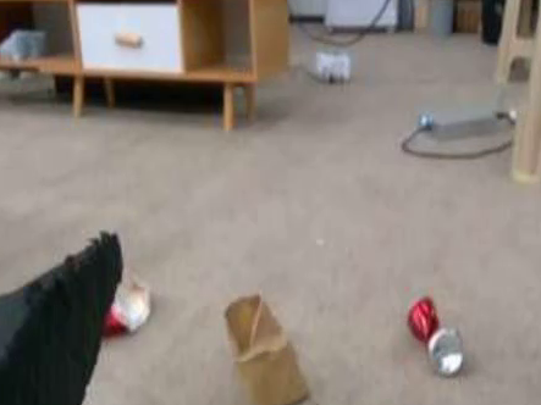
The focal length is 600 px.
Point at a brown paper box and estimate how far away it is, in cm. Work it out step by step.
Position in the image: (265, 356)
Opposite edges: (236, 363), (288, 343)
Size in pixels = √((288 − 236)² + (363 − 343)²) = 56 px
Real size ≈ 7.7 cm
Distance = focal length × real size / size in pixels = 600 × 7.7 / 56 = 82.5 cm
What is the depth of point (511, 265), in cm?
123.8
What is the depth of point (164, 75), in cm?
222.8
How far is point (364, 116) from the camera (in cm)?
233.1
